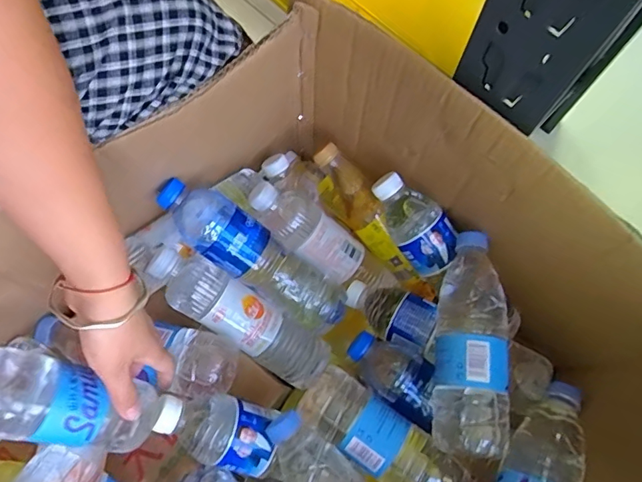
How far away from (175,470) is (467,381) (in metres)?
0.302

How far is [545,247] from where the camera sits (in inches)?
17.39

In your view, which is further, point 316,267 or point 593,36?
point 316,267

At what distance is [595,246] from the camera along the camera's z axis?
384mm

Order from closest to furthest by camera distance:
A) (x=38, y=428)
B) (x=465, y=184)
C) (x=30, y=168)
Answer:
(x=30, y=168) < (x=38, y=428) < (x=465, y=184)

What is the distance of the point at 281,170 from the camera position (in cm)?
58.7

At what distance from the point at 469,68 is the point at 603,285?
212mm

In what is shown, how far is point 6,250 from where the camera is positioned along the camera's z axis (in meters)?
0.402

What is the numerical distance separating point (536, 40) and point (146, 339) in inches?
13.85

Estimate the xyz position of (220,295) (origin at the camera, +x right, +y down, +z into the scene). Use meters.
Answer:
(-0.103, 0.056, 0.501)

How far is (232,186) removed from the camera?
58.4 centimetres

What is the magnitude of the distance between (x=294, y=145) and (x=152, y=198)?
0.209 meters

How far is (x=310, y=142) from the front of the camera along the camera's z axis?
648mm

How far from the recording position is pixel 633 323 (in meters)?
0.407

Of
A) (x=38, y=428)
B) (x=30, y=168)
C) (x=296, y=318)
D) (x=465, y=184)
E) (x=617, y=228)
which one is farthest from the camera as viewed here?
(x=296, y=318)

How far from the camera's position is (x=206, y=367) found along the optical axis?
1.575 feet

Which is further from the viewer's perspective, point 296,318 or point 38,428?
point 296,318

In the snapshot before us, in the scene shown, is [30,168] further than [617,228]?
No

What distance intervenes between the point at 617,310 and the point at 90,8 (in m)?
0.461

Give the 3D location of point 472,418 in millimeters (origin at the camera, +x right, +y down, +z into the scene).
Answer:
(130, 153, 419)

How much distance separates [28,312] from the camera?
47.9cm

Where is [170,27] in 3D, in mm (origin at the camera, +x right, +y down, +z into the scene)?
(-104, -147, 336)

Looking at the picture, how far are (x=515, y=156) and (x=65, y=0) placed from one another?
13.12 inches
